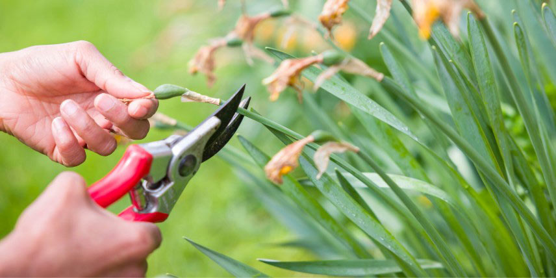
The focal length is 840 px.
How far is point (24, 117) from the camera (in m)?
0.805
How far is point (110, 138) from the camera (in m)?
0.760
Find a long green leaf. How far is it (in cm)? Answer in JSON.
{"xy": [351, 95], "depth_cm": 67.2}
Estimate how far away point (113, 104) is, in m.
0.708
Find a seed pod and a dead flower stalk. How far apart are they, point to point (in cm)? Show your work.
Seed pod: at (169, 91), depth: about 67.2 cm
Dead flower stalk: at (300, 64), depth: about 58.3 cm
Difference in the image plane: about 10.3 cm
Depth difference = 67.2 - 58.3 = 8.9 cm
Distance = sqrt(difference in the image plane^2 + depth difference^2) = sqrt(10.3^2 + 8.9^2) = 13.6 cm
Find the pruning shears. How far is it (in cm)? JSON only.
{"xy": [166, 165], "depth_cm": 65.5}
